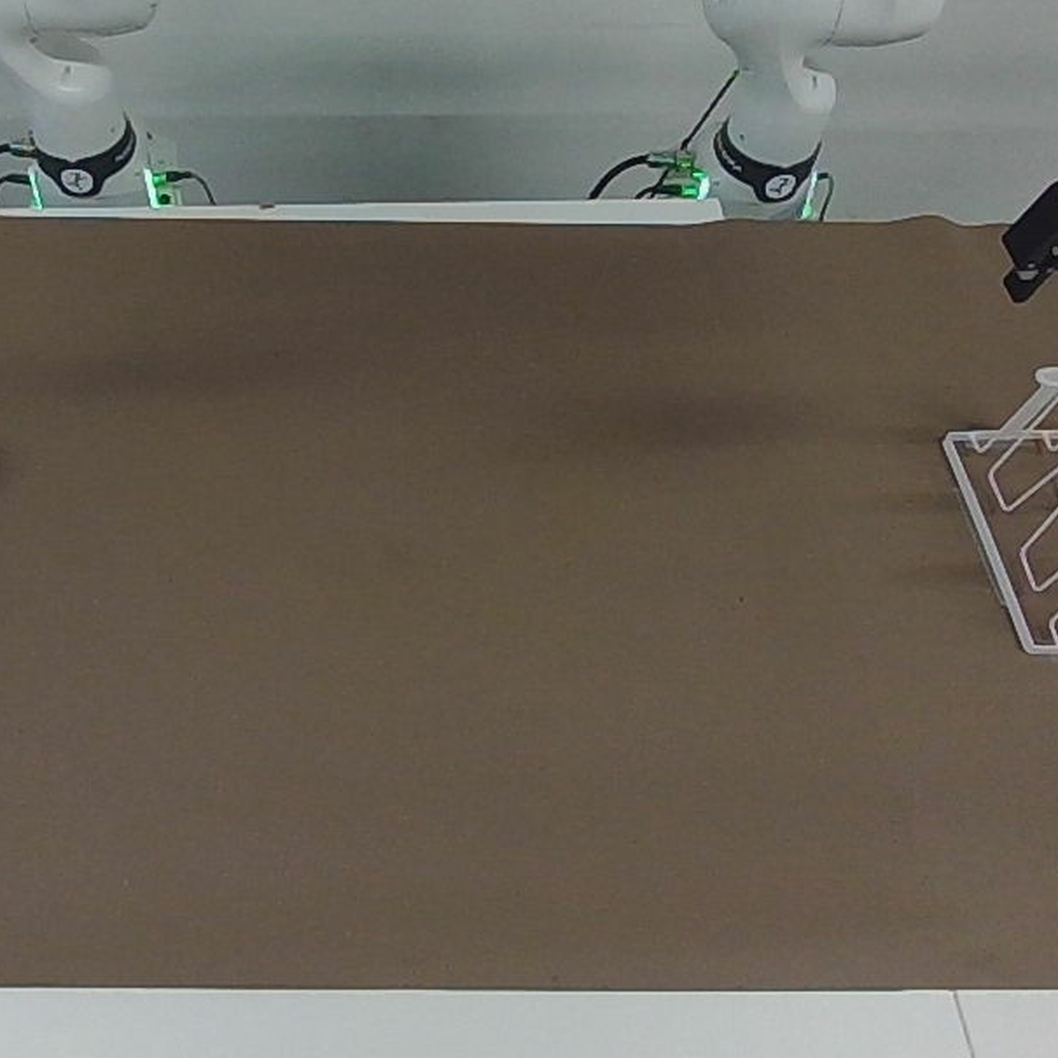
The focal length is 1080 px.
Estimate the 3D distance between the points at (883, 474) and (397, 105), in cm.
112.7
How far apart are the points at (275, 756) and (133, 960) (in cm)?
17.8
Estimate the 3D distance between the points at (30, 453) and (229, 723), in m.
0.345
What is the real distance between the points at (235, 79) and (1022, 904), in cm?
158.1
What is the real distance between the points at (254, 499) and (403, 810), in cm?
32.3
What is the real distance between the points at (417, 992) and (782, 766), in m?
0.344
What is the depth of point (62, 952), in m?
0.792
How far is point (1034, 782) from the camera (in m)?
0.876
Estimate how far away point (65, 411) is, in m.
1.075
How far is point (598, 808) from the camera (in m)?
0.861
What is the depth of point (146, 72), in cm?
179.4
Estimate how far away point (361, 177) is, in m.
2.012
